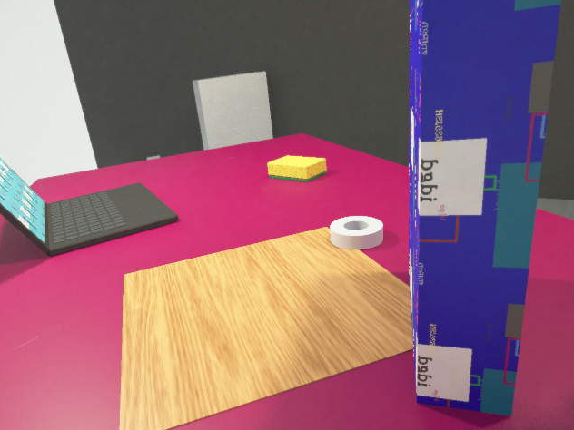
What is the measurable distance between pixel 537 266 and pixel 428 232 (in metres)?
0.271

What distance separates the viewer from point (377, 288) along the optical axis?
16.63 inches

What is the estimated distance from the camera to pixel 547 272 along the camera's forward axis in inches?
16.83

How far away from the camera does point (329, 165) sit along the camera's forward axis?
92.4cm

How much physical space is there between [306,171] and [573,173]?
2325 mm

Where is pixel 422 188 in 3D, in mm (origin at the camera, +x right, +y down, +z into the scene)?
(74, -15, 230)

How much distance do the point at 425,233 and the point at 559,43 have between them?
8.694ft

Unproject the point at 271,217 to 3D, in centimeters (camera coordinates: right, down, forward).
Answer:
(-2.6, 0.4, 64.9)

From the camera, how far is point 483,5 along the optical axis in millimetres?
194

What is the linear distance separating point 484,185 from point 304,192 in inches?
21.09

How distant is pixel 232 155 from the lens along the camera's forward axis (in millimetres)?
1150

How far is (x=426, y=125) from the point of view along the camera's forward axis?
0.715 feet

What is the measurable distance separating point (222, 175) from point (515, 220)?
772mm

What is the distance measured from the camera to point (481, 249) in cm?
23.5

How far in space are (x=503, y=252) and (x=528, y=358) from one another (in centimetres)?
13.5

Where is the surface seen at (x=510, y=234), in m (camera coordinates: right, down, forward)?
(0.119, 0.010, 0.229)

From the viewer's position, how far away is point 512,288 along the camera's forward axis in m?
0.239

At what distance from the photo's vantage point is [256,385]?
0.308m
